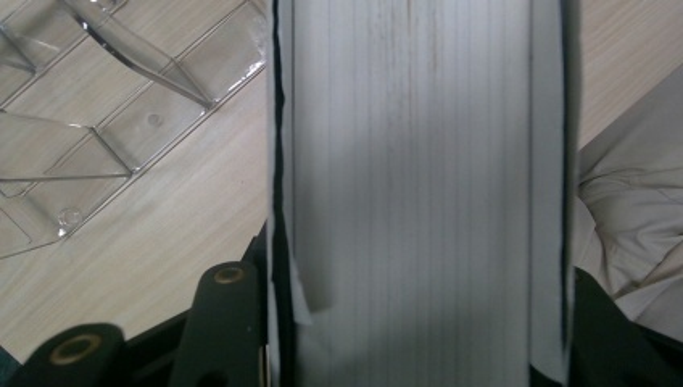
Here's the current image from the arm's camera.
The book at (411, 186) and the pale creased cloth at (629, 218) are 40.7 centimetres apart.
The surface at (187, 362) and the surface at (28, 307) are 31.0 centimetres apart.
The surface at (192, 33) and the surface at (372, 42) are 24.9 centimetres apart.
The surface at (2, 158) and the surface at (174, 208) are 12.7 centimetres apart.
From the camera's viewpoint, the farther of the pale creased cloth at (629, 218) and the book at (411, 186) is the pale creased cloth.
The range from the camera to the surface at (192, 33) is 25.9 centimetres.
